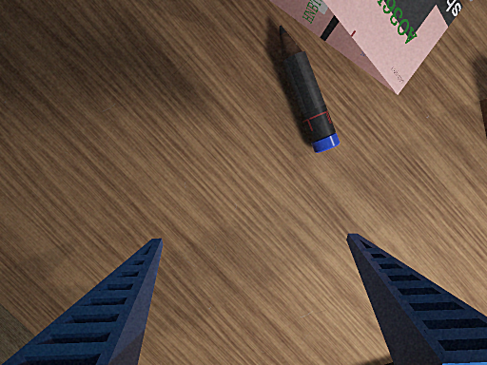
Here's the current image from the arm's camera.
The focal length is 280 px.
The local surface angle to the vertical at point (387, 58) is 64°.
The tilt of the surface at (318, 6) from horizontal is 90°.
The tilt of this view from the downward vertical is 7°.
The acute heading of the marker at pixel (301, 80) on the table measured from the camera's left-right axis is 67°.
